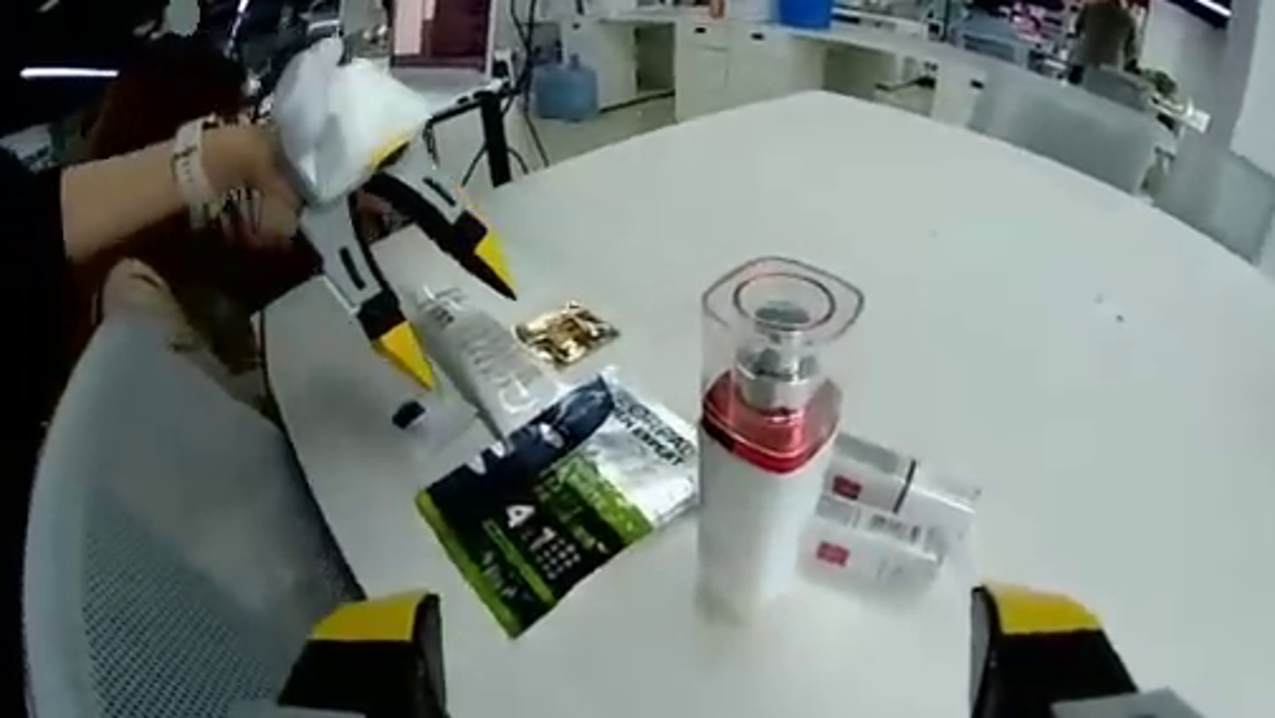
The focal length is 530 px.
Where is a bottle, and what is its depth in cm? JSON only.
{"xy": [775, 317], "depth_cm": 14.2}
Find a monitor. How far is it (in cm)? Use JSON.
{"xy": [443, 26], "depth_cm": 56.3}
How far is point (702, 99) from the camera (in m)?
2.911
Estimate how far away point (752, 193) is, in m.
0.598
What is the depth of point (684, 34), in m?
2.716
